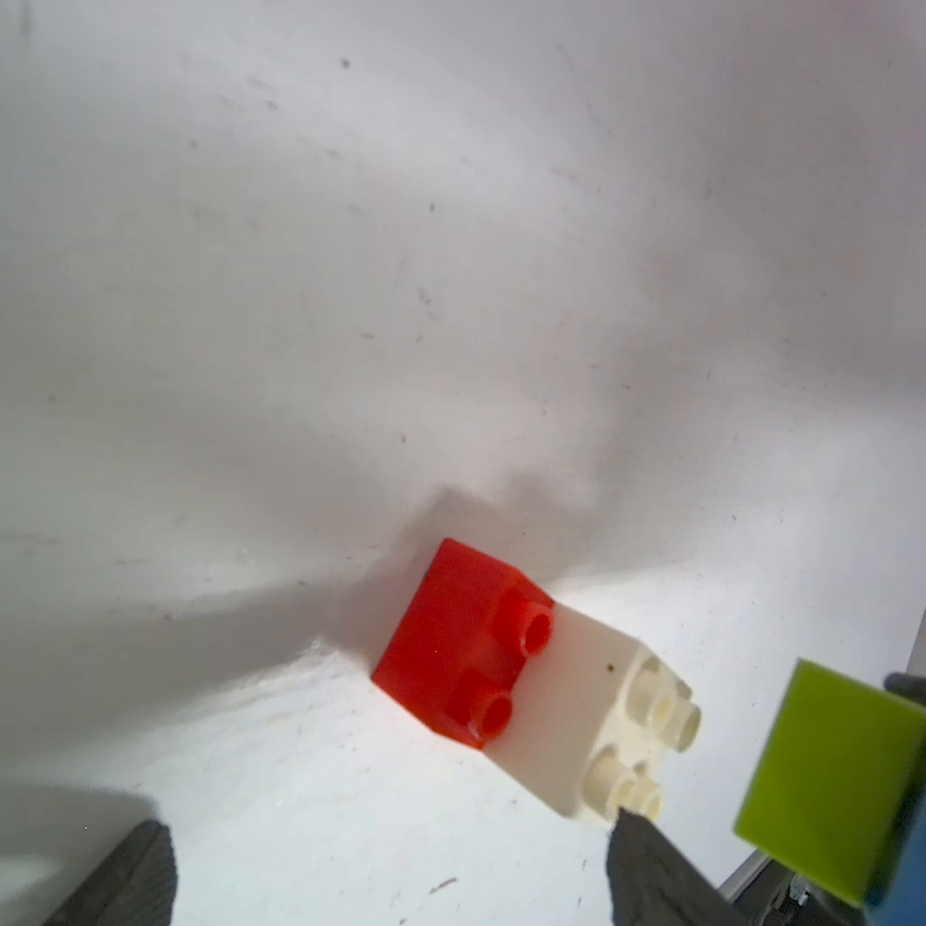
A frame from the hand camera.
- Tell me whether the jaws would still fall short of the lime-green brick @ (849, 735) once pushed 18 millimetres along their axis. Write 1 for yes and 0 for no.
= 0
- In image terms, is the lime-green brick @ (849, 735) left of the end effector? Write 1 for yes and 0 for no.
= 0
